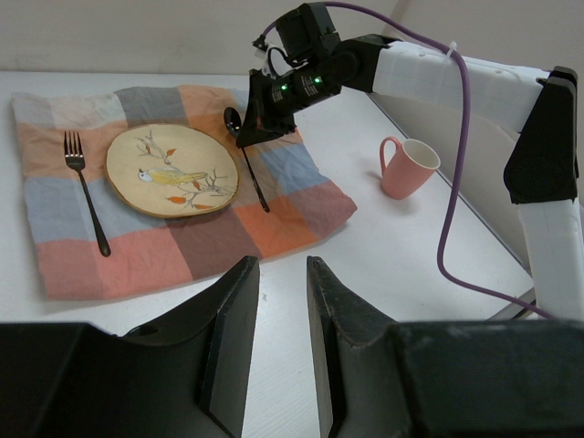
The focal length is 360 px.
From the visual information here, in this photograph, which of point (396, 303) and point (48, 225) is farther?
point (396, 303)

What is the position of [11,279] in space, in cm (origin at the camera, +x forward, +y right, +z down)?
(39.3, -31.5, 6.2)

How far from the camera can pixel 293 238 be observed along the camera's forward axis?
558mm

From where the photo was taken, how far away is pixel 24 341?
0.108ft

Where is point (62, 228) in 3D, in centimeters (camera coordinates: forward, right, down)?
(42.9, -28.2, 0.5)

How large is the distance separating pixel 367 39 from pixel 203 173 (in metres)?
0.309

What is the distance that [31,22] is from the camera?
54.4 centimetres

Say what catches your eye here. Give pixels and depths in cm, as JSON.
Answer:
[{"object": "pink mug", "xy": [408, 168], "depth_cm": 65.9}]

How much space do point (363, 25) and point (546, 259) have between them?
2.373 feet

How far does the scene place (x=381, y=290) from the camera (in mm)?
569

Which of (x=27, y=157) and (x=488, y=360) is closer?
(x=488, y=360)

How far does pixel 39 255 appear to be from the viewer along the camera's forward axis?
0.397 m

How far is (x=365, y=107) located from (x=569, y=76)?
587 mm

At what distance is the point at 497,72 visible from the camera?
37.2cm

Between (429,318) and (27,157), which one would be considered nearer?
(27,157)

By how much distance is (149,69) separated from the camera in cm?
69.5

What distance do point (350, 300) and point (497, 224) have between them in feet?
2.791

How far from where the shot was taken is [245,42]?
0.753 m
